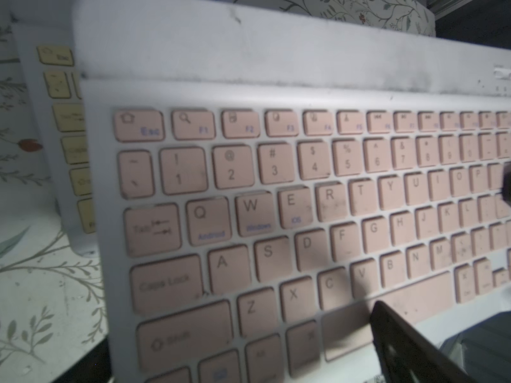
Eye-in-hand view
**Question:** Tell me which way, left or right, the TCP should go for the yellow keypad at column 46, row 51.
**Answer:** left

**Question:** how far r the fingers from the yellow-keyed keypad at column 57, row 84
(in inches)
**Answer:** roughly 6.4 inches

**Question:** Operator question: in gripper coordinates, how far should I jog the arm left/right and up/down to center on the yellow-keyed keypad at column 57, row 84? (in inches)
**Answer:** left by 4.6 inches, up by 3.3 inches

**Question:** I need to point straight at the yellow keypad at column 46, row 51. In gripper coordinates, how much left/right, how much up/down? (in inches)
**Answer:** left by 4.7 inches, up by 3.9 inches

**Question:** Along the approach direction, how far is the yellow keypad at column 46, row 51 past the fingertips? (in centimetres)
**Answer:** roughly 7.8 centimetres

